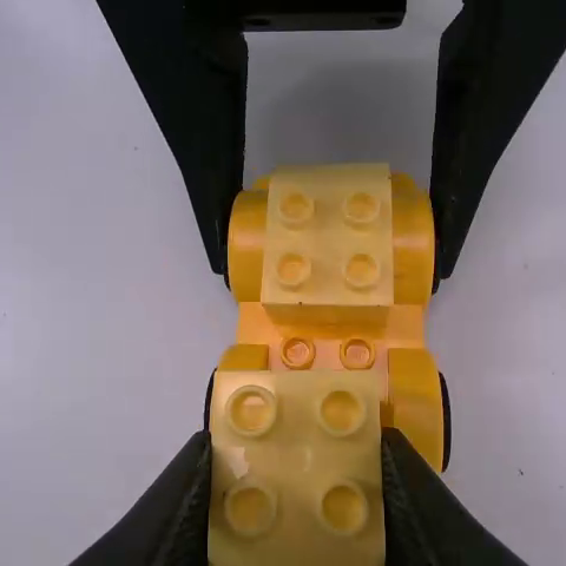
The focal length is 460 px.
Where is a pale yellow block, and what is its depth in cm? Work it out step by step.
Position in the image: (296, 484)
Edge pixels: (214, 468), (380, 468)
Size in pixels = 380 - 214 = 166 px
Real size ~ 3.0 cm
Distance from the camera = focal length * real size / size in pixels = 460 * 3.0 / 166 = 8.3 cm
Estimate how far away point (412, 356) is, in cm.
11.2
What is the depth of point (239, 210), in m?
0.12
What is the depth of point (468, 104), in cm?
10.1
